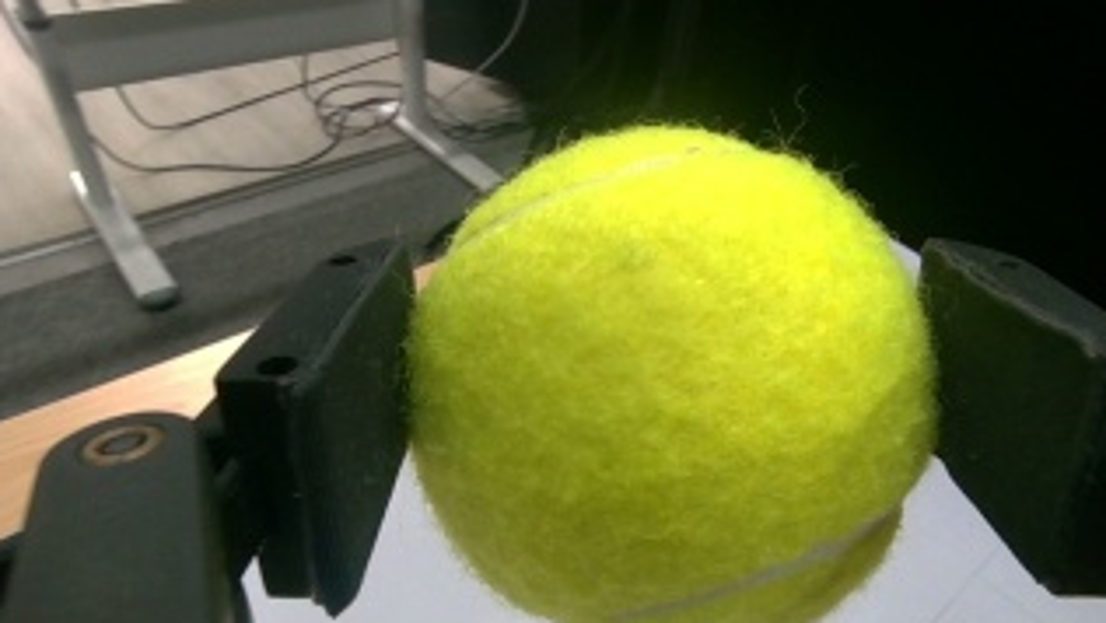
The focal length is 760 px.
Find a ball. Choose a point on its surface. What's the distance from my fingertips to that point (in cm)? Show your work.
Where the fingertips would meet: at (648, 323), depth ≈ 10.8 cm
Ball: at (670, 386), depth ≈ 8.6 cm
Ahead = object depth − fingertip depth = 8.6 − 10.8 = -2.2 cm
Right of the fingertips ≈ 0.2 cm
Down from the fingertips ≈ 0.8 cm
Distance = √(ahead² + right² + down²) = √((-2.2)² + 0.2² + 0.8²) = 2.3 cm
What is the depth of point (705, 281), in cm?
8.8
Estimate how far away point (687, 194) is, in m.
0.092
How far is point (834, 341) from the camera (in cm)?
9.0
